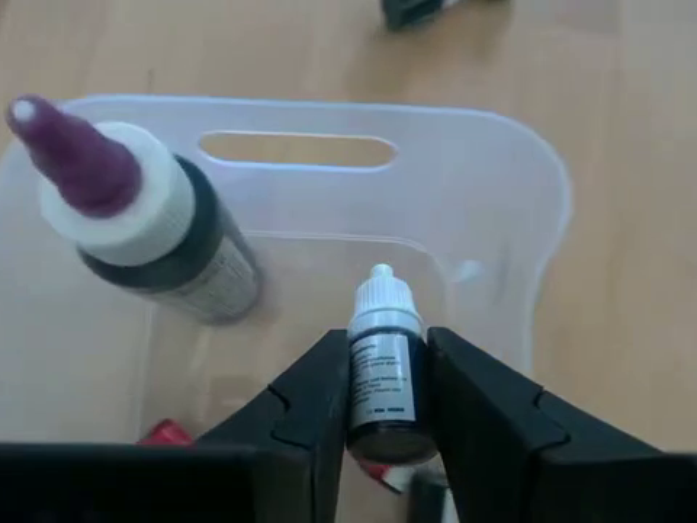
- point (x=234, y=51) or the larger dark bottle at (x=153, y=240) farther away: point (x=234, y=51)
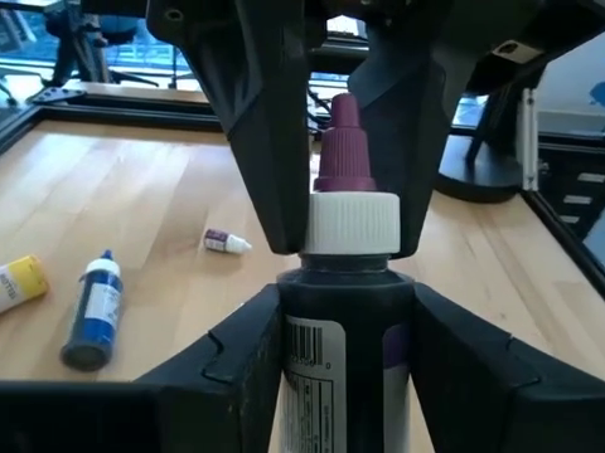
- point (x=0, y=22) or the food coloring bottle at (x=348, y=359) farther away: point (x=0, y=22)
